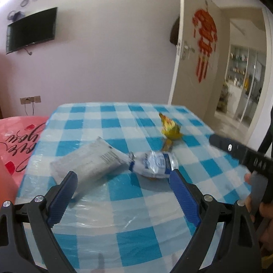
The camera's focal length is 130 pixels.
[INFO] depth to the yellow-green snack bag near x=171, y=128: 34.5 cm.
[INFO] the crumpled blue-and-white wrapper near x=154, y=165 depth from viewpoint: 22.9 cm.
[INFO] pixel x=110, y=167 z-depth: 22.9 cm.
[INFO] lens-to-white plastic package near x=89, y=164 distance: 21.8 cm.
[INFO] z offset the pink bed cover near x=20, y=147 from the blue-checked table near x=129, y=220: 19.5 cm.
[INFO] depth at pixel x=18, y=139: 39.3 cm.
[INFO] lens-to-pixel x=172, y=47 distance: 124.3 cm.
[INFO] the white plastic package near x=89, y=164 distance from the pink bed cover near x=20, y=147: 40.6 cm.
